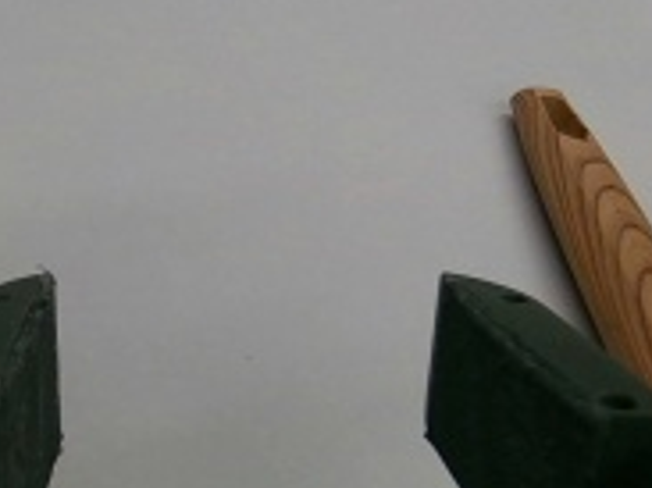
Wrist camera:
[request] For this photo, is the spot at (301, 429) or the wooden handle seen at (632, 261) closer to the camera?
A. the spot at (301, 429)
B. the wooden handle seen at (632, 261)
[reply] A
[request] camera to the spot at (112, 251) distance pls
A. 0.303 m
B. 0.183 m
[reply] B
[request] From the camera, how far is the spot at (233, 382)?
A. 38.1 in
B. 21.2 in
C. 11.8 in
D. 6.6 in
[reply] D
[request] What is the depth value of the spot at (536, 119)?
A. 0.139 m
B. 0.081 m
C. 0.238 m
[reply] C
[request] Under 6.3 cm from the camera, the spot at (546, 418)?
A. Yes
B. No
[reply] B
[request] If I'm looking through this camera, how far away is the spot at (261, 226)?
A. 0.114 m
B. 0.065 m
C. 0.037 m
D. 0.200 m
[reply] D
